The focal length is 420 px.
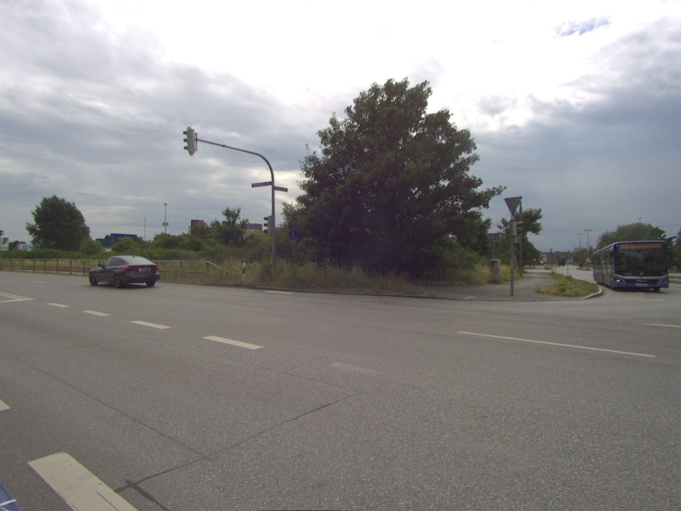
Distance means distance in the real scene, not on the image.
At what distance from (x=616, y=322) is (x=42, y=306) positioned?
15508 mm

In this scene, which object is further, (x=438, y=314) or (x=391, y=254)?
(x=391, y=254)

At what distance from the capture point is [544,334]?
832cm

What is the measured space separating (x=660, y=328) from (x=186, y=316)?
10.3m

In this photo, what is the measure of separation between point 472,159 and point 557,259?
64448 mm

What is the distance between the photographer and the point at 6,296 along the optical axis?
15822mm

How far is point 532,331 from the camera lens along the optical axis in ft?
28.0

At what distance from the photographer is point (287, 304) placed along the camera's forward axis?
13.0 m

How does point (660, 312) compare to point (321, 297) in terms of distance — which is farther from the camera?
point (321, 297)

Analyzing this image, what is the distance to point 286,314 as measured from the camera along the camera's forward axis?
10648mm

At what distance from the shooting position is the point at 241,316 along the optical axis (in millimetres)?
10340

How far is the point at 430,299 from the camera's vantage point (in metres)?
15.5

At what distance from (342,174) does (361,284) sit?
30.1 ft

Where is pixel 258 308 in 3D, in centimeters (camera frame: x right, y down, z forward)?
(-231, 146, 1177)

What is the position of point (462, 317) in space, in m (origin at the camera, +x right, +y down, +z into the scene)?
(2.88, 1.43, 10.35)

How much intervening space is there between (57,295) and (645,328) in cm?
1881

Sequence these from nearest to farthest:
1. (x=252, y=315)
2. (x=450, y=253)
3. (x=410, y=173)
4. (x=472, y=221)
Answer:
(x=252, y=315), (x=410, y=173), (x=472, y=221), (x=450, y=253)

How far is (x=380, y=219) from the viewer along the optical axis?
1976 cm

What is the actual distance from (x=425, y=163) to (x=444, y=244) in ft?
14.9

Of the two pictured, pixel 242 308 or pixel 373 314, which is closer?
pixel 373 314

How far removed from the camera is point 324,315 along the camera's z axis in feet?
34.5

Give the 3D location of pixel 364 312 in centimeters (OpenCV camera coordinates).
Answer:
(61, 146, 1124)

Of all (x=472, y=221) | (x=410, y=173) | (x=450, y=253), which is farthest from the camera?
(x=450, y=253)
